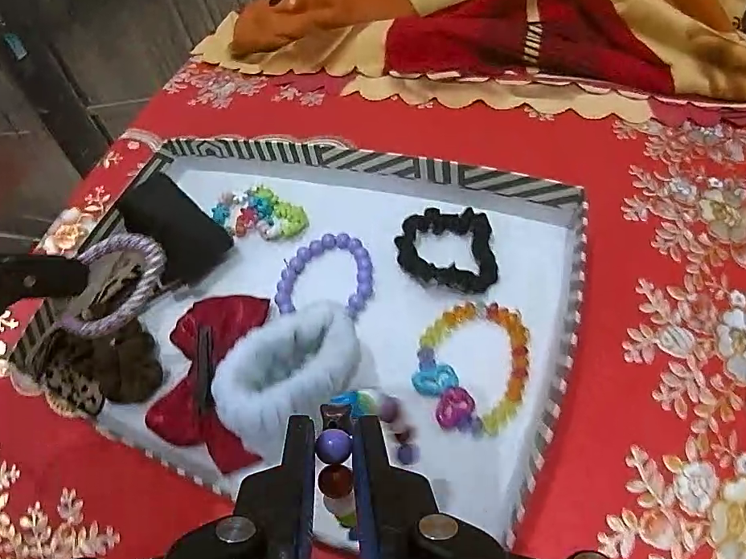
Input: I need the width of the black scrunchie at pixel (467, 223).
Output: About 2.2 in
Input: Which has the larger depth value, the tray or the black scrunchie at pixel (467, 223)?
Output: The tray
